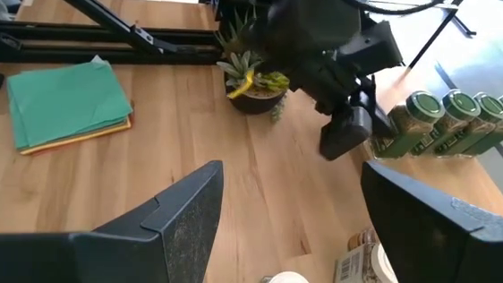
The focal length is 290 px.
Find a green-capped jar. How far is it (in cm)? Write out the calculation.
Location: (461, 107)
Edges: (412, 154), (469, 97)
Size in the image = sqrt((469 - 412)^2 + (154 - 97)^2) = 81 px
True size: about 11.0 cm
Depth = focal length * true size / size in the image = 290 * 11.0 / 81 = 39.4 cm
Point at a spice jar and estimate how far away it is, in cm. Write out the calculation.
Location: (481, 126)
Edges: (455, 154), (496, 98)
Size in the image = sqrt((496 - 455)^2 + (154 - 98)^2) = 69 px
True size: about 9.6 cm
Depth = focal length * true size / size in the image = 290 * 9.6 / 69 = 40.3 cm
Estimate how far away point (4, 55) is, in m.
0.415
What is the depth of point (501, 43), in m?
2.683
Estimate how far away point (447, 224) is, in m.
0.062
